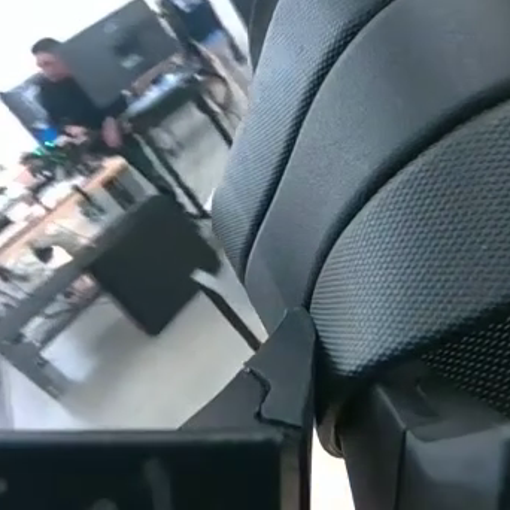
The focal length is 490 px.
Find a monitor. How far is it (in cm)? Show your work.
Position in the image: (124, 45)
Edge pixels: (77, 82), (159, 19)
Span in pixels = √((159 - 77)² + (82 - 19)²) = 103 px
Actual span ≈ 65.1 cm
Distance from the camera = focal length · actual span / span in pixels = 490 · 65.1 / 103 = 309.7 cm
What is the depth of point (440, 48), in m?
0.093
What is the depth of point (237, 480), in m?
0.036
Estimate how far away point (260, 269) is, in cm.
12.8
